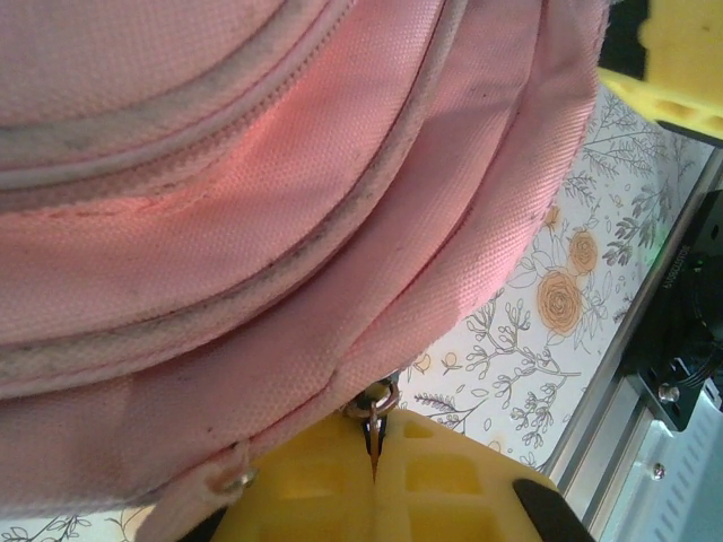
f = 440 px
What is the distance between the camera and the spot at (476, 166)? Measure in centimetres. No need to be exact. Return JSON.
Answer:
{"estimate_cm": 9}
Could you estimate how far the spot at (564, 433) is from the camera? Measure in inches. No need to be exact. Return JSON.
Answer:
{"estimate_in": 10}
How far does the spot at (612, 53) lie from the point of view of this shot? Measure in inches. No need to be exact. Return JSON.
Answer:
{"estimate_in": 5}
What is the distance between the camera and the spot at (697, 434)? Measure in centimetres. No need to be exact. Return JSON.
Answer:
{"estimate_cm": 32}
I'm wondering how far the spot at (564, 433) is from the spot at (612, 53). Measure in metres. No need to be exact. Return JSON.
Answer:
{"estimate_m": 0.21}
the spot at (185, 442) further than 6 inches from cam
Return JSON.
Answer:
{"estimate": false}
